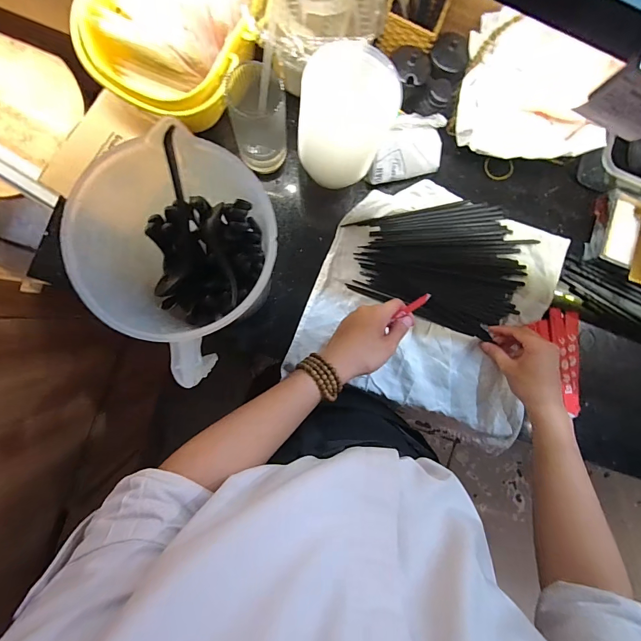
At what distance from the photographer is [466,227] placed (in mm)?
582

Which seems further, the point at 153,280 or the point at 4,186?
the point at 4,186

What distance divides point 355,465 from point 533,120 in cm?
55.5

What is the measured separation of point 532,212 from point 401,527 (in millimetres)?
545

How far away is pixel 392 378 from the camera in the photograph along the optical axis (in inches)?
22.24

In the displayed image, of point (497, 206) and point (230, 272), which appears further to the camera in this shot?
point (497, 206)

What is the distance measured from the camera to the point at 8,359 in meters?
0.548

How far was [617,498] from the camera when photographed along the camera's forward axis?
152.0 centimetres

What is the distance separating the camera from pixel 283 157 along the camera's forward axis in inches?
21.68

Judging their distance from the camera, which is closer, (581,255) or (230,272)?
(230,272)

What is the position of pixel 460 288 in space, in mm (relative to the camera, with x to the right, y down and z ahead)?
(229, -53, 583)

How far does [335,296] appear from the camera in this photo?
0.566 m

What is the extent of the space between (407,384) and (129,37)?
0.585 m

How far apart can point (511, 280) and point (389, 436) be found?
327 millimetres

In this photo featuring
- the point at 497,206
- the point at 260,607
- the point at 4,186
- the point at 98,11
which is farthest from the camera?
the point at 4,186

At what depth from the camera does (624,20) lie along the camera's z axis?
10.42 inches

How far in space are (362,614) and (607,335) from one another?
0.607m

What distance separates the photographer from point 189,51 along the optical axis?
0.460 metres

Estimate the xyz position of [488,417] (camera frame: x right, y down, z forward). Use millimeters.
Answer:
(272, 155, 577)

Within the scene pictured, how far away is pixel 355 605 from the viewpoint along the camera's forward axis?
0.229 meters

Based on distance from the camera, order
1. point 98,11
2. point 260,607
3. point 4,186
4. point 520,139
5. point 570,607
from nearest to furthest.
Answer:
point 260,607 → point 570,607 → point 98,11 → point 520,139 → point 4,186

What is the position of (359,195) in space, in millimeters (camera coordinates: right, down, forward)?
(64, -197, 574)

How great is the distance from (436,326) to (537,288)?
0.181 metres
